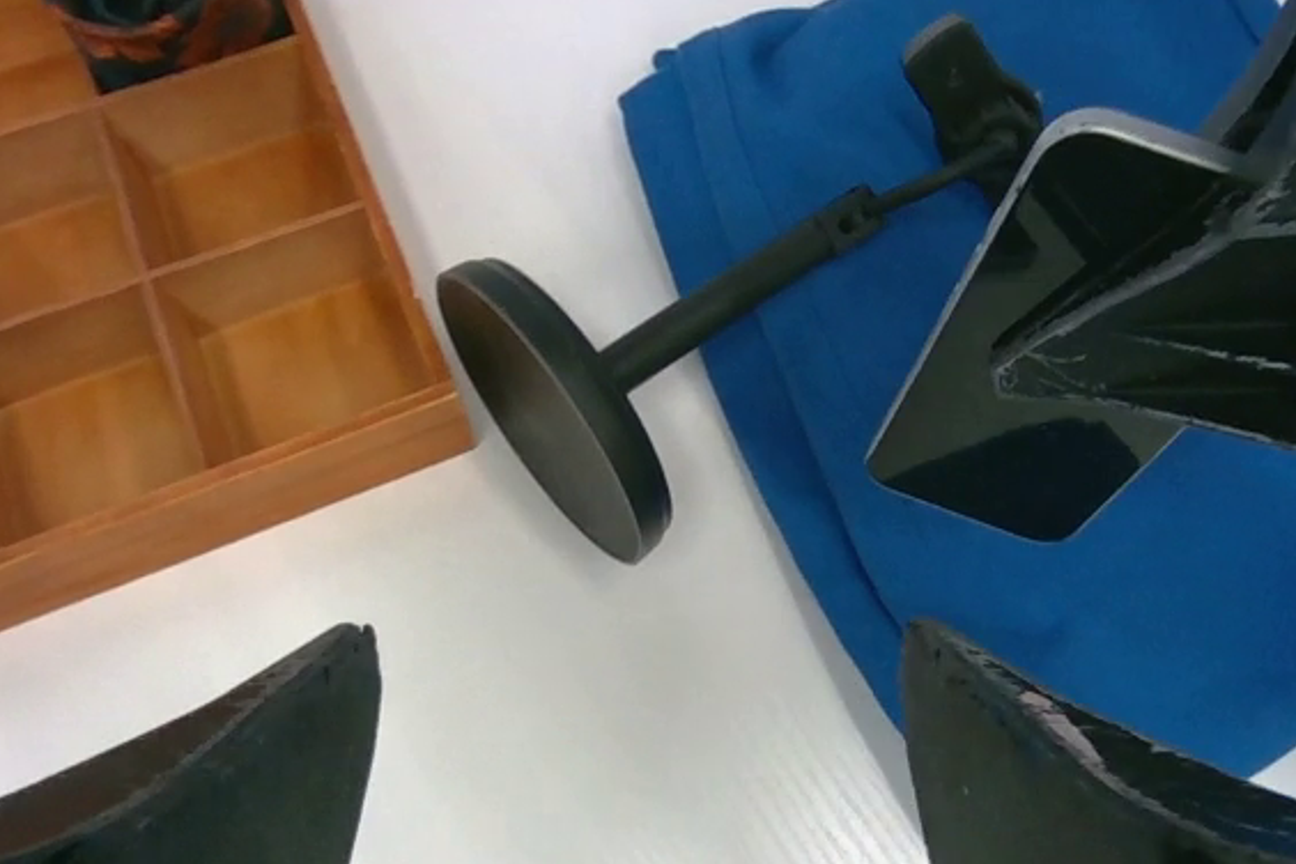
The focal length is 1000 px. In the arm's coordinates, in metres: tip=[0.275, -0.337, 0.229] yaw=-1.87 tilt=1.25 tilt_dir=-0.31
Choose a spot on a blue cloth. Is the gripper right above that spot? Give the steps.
Blue cloth: at (1274, 571)
Where the gripper would land: (635, 793)
Gap right in the picture ≈ 0.237 m
Gap up in the picture ≈ 0.076 m
Picture right, in the arm's axes = (cos(yaw), sin(yaw)) = (cos(-1.87), sin(-1.87)) = (-0.295, -0.956)
Picture up, in the arm's axes = (-sin(yaw), cos(yaw)) = (0.956, -0.295)
Move = gap right × picture right + gap up × picture up = 0.237 × (-0.295, -0.956) + 0.076 × (0.956, -0.295) = (0.003, -0.249) m
New position = tip + move = (0.275, -0.337) + (0.003, -0.249) = (0.278, -0.586) m
Distance to move = √(0.003² + (-0.249)²) = 0.249 m
Lined up (within 0.02 m)? 0.249 ≥ 0.02, so no
